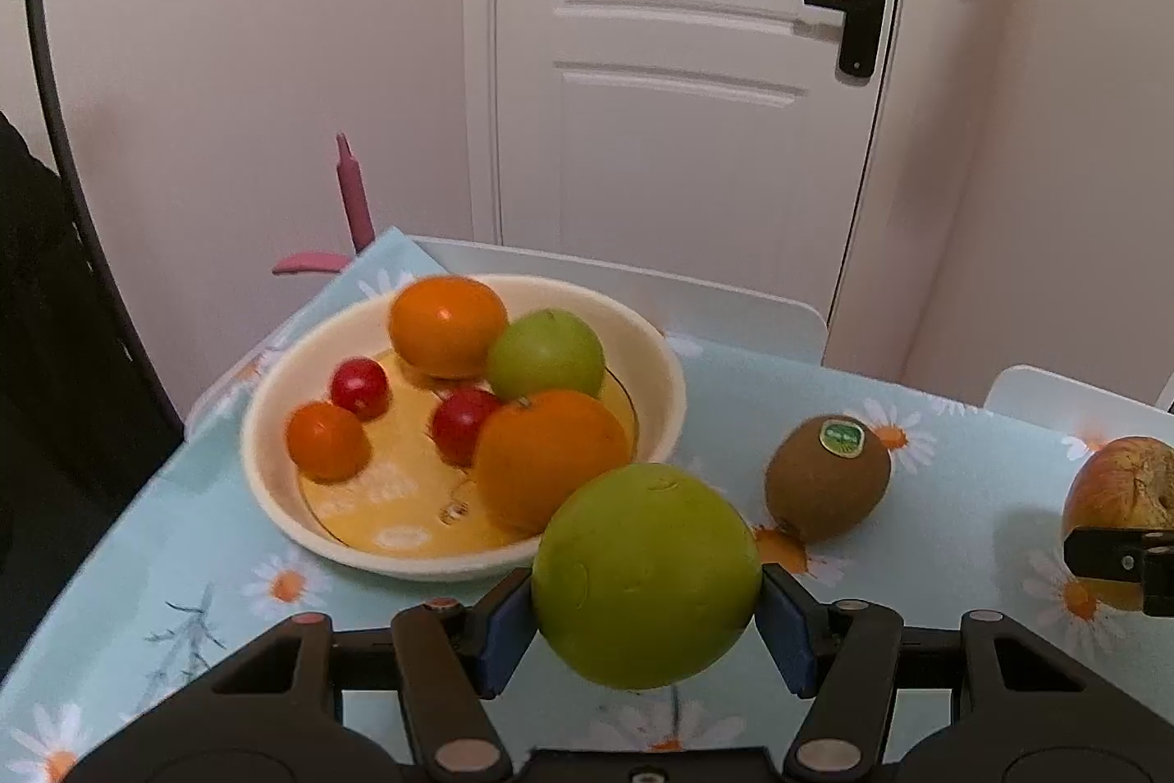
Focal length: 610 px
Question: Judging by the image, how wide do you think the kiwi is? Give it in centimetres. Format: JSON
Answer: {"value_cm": 4.7}

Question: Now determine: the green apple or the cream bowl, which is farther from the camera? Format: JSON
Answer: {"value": "cream bowl"}

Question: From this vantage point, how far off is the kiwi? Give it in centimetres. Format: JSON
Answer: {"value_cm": 23.4}

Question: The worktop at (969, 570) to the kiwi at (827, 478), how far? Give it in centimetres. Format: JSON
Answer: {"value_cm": 8.3}

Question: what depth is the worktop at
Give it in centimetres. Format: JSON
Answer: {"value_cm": 24.1}

